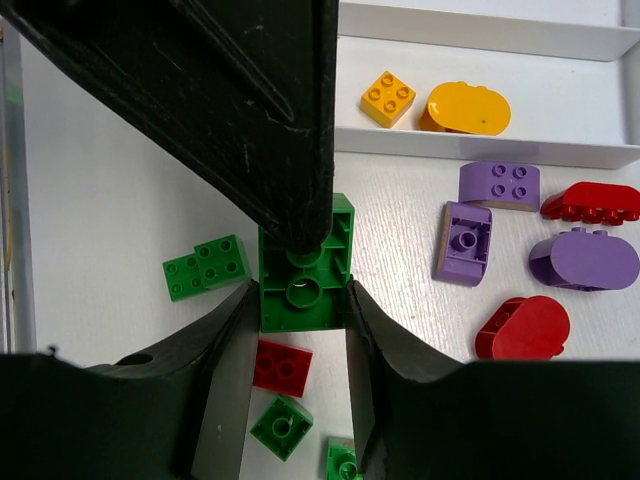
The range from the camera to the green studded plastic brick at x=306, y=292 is 14.0 cm.
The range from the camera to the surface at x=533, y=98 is 33.0 cm.
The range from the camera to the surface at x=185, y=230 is 31.6 cm.
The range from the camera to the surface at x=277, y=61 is 8.5 cm.
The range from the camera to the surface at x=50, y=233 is 31.8 cm.
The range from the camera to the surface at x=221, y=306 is 11.3 cm.
